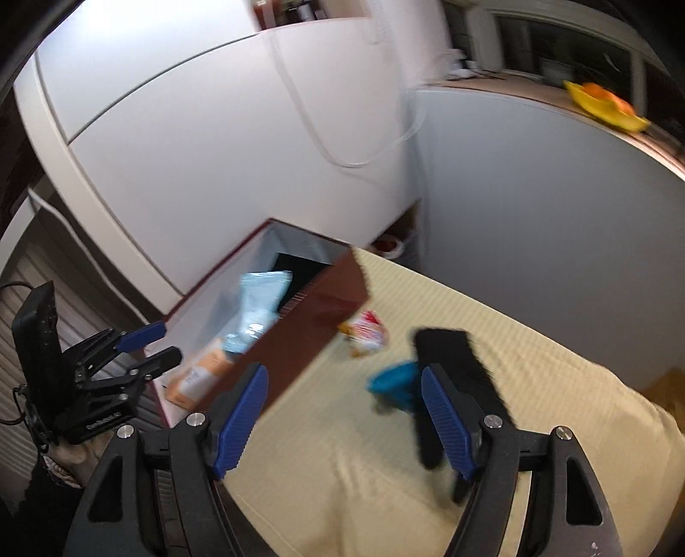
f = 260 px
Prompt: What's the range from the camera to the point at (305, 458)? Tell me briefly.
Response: Roughly 264mm.

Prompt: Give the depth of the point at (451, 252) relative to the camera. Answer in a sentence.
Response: It's about 774mm away.

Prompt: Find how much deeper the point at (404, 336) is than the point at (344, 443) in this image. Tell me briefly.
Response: Just about 65mm.

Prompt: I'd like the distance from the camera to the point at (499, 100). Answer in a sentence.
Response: The camera is 347mm from the point at (499, 100).

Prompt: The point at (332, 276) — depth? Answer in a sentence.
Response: Its depth is about 301mm.

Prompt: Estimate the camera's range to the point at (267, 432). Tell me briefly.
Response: Looks like 295mm.

